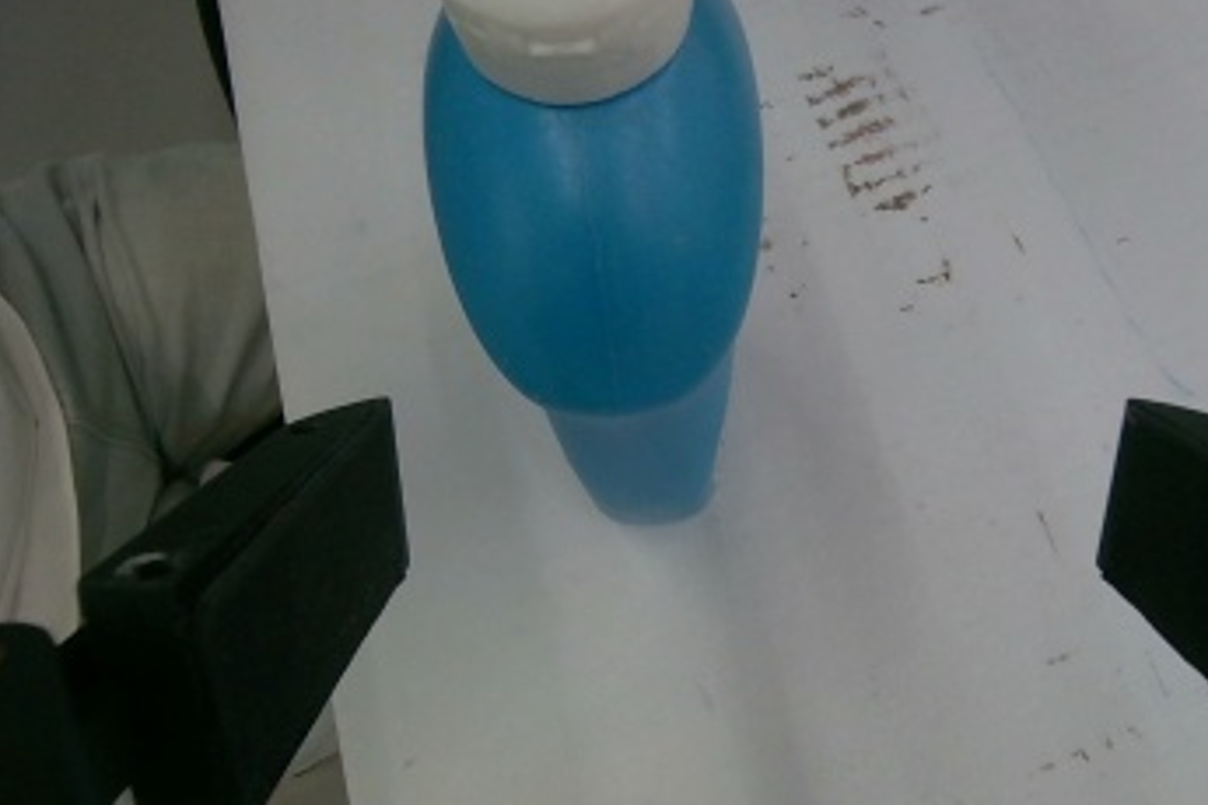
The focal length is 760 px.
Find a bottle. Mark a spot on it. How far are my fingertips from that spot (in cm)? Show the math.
Where the fingertips would meet: at (741, 428), depth ~ 11.2 cm
Bottle: at (593, 113), depth ~ 10.1 cm
Ahead = object depth - fingertip depth = 10.1 - 11.2 = -1.1 cm
Right of the fingertips ~ -2.1 cm
Down from the fingertips ~ -4.2 cm
Total distance = sqrt(ahead**2 + right**2 + down**2) = sqrt((-1.1)**2 + (-2.1)**2 + (-4.2)**2) = 4.8 cm
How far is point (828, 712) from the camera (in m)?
0.24
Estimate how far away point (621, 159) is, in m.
0.10
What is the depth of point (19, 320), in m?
0.37
